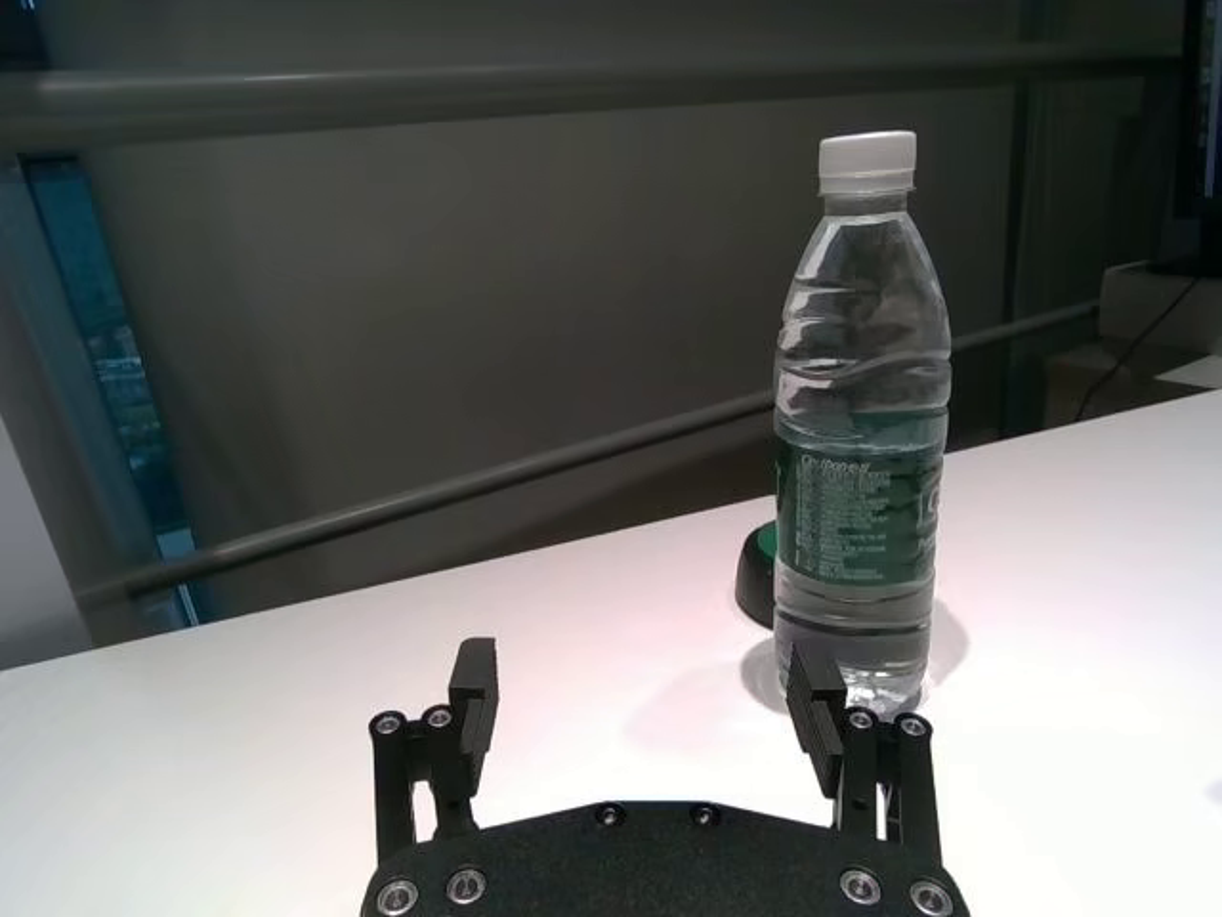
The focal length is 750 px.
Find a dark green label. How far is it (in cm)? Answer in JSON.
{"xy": [854, 514], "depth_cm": 25.0}
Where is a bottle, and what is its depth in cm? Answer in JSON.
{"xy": [863, 344], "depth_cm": 23.4}
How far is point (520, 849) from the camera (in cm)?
10.0
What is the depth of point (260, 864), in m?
0.270
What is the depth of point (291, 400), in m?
0.786
